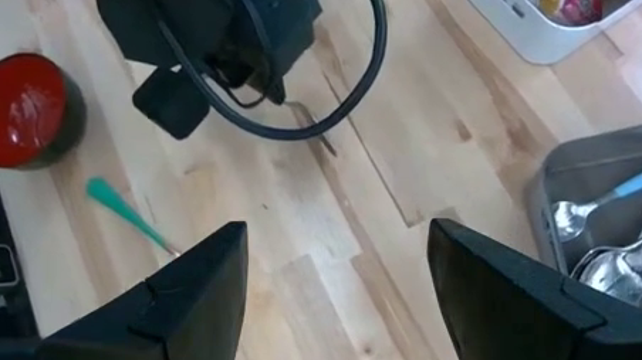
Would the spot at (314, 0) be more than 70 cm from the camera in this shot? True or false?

false

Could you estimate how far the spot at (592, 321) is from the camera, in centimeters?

approx. 6.3 cm

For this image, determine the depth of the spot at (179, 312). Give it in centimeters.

approx. 6.4 cm

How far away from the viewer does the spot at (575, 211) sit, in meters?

approx. 0.371 m

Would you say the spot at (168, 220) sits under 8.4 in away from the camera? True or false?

false

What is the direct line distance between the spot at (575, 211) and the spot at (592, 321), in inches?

approx. 13.7 in

